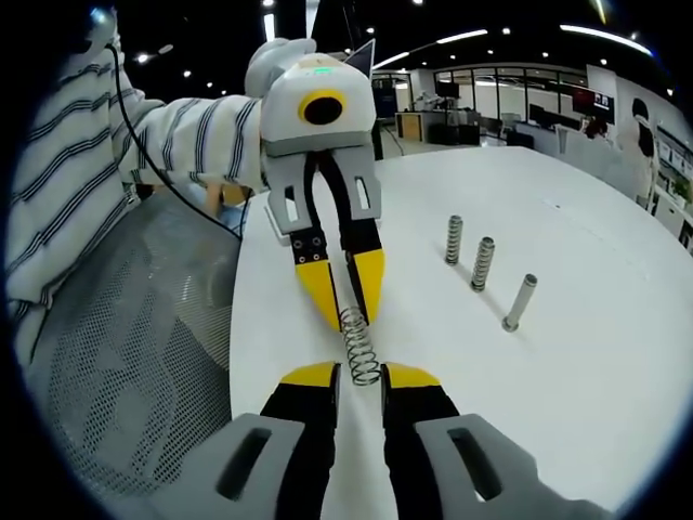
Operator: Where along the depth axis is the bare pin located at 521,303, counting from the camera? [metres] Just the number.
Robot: 0.149
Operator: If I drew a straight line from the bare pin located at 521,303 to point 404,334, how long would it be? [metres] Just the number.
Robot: 0.105
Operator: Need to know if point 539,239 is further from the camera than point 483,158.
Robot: No
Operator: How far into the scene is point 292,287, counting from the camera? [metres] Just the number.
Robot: 0.261
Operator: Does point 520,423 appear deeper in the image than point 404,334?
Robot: No
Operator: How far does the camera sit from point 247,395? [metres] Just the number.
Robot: 0.159
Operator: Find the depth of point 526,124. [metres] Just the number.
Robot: 2.900
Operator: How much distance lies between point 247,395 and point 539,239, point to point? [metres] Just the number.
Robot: 0.407
